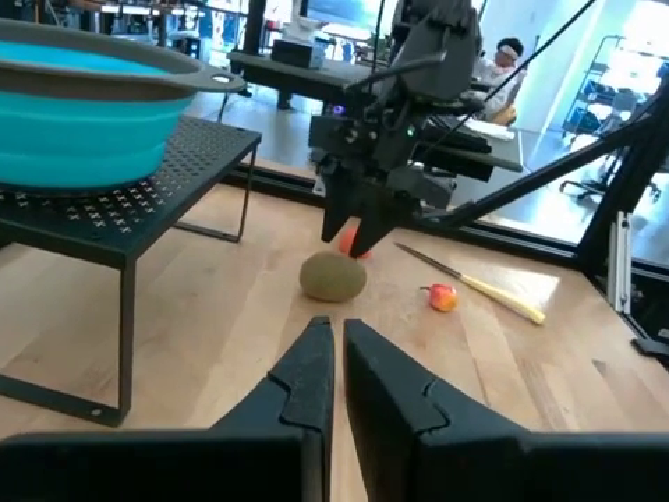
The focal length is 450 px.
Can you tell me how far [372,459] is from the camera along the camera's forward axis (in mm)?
79

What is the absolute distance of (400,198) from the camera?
1.427 ft

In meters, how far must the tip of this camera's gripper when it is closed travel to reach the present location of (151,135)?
0.21

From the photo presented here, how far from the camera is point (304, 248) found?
1.920 ft

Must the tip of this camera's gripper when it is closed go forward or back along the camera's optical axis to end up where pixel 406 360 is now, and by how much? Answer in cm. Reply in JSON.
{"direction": "back", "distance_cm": 2.7}

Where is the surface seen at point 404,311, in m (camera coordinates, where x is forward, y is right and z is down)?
(0.507, 0.076, 0.067)

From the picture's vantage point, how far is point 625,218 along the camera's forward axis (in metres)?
0.69

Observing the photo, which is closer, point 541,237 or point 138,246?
point 138,246

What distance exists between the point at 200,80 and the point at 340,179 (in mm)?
254

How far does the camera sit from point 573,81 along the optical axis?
455.0 centimetres

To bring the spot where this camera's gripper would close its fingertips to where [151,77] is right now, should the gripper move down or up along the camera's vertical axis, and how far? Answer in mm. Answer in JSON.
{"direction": "up", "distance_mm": 110}

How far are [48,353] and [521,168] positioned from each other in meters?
0.98

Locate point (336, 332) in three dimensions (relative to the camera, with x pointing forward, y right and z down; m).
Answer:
(0.436, 0.001, 0.078)

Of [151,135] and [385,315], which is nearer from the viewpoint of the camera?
[151,135]

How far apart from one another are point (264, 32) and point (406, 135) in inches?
36.02

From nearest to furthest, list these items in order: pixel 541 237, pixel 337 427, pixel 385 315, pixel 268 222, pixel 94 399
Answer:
pixel 94 399 → pixel 337 427 → pixel 385 315 → pixel 268 222 → pixel 541 237

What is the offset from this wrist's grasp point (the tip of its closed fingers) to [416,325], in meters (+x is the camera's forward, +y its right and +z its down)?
(0.376, 0.085, 0.059)

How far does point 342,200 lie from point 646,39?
507.6cm

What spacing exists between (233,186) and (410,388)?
68.2 centimetres

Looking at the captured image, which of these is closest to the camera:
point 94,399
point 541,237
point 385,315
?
point 94,399

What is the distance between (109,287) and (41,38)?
217mm

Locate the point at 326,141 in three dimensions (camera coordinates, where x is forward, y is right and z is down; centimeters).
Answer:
(44.5, -0.9, -10.7)

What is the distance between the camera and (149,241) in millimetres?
256

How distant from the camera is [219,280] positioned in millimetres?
471

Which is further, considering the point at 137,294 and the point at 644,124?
the point at 644,124

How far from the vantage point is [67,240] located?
8.87 inches

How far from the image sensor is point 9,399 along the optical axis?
0.28 meters
